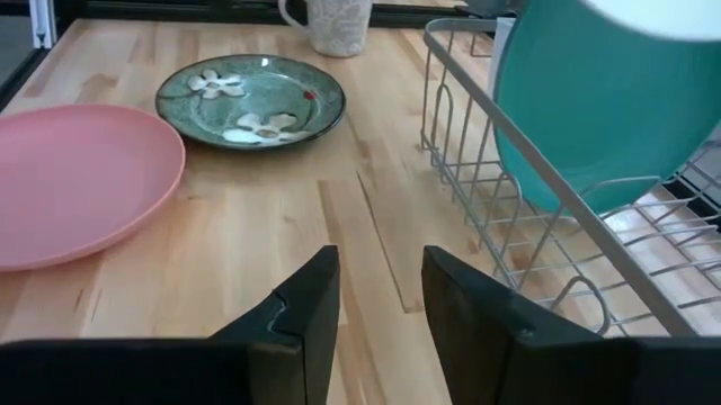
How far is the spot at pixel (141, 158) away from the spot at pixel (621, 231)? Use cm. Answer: 47.8
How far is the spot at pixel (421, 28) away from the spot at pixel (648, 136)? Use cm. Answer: 49.4
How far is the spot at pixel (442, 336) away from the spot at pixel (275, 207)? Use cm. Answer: 26.8
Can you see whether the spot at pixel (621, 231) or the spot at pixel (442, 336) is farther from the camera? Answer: spot at pixel (621, 231)
